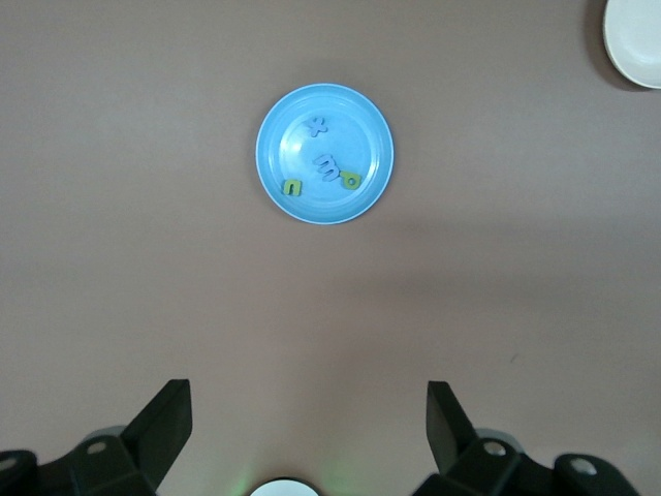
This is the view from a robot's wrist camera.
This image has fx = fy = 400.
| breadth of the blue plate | 7.8 inches |
